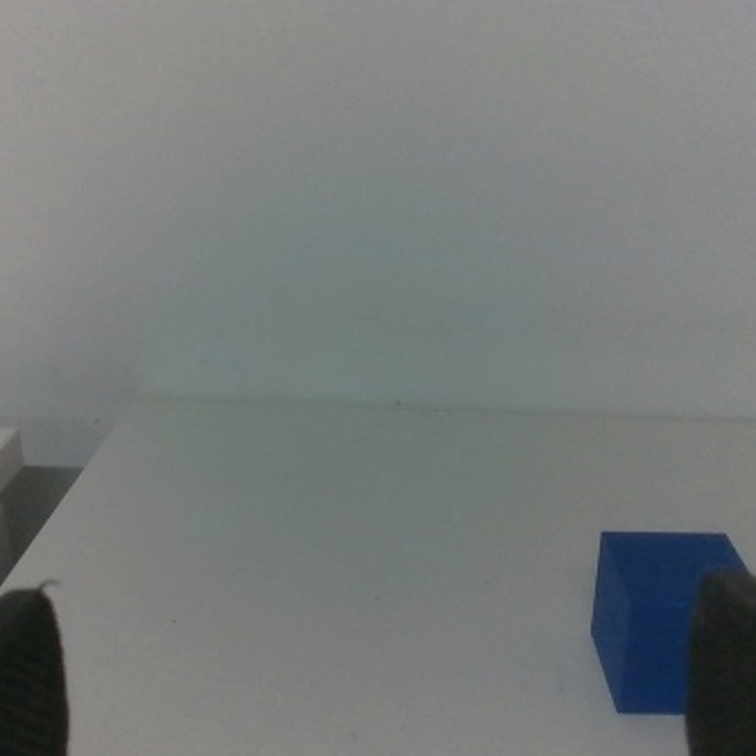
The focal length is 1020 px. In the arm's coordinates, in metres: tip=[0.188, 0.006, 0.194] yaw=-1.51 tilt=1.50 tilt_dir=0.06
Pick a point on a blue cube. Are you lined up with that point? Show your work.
Blue cube: pixel (655, 564)
Spot straight below the gripper: below the image
Gap right in the image ≈ 0.124 m
Gap up in the image ≈ 0.240 m
Image right, in the arm's axes = (cos(yaw), sin(yaw)) = (cos(-1.51), sin(-1.51)) = (0.061, -0.998)
Image up, in the arm's axes = (-sin(yaw), cos(yaw)) = (0.998, 0.061)
Move = gap right * image right + gap up * image up = 0.124 * (0.061, -0.998) + 0.240 * (0.998, 0.061) = (0.247, -0.109) m
Goal = tip + move = (0.188, 0.006) + (0.247, -0.109) = (0.435, -0.103) m
Length of the move = sqrt(0.247^2 + (-0.109)^2) = 0.270 m
Lined up (within 0.02 m)? 0.270 >= 0.02, so no
